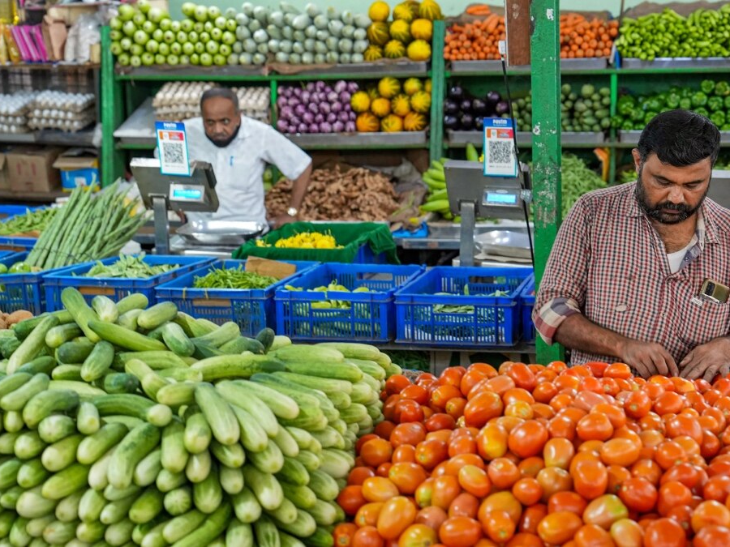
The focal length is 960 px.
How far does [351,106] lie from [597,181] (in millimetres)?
2223

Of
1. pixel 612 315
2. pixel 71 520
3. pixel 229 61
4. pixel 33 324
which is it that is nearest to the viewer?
pixel 71 520

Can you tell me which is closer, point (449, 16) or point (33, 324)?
point (33, 324)

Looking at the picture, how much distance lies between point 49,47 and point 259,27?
1.89 m

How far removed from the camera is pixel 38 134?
842 centimetres

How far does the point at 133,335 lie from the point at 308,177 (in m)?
4.43

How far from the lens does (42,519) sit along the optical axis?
1948 mm

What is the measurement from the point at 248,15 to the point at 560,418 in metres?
6.38

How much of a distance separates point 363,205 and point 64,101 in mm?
2993

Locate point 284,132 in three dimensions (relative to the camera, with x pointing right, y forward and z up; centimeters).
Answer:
(-66, 792, 116)

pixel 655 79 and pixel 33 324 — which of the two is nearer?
pixel 33 324

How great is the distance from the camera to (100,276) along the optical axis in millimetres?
4630

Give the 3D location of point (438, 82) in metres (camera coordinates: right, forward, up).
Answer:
(0.59, 7.71, 1.54)

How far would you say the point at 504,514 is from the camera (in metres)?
1.90

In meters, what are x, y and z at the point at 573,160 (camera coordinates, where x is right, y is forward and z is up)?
(1.54, 7.07, 0.84)

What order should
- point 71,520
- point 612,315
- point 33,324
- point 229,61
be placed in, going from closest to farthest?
point 71,520 → point 33,324 → point 612,315 → point 229,61

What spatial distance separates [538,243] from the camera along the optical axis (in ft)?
11.3

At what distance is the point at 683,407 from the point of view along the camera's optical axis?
2.33 meters

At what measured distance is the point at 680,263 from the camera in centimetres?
306

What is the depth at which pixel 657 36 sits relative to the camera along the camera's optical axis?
731 centimetres

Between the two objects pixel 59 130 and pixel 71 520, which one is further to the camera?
pixel 59 130

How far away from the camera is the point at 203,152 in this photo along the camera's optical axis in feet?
21.4

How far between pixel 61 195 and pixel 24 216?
2534 millimetres
